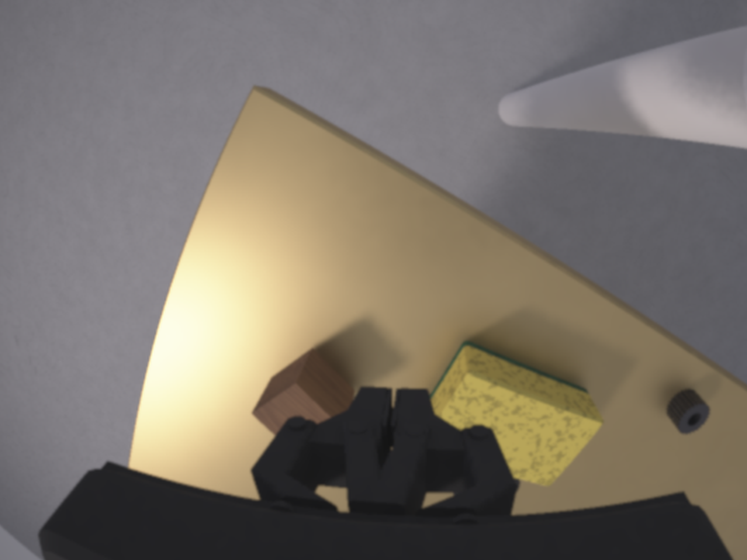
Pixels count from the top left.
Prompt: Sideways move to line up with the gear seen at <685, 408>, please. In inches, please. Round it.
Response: right: 8

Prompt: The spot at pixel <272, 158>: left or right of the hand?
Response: left

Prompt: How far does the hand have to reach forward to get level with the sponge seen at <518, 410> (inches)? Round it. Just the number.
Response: 4

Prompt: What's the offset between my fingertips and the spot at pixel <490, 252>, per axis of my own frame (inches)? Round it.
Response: right: 2; up: 0; forward: 5

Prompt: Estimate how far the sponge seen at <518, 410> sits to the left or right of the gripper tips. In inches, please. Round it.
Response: right: 2

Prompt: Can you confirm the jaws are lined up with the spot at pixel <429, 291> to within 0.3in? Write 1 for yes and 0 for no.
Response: 0

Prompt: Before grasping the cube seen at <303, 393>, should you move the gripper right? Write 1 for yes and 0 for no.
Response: 0

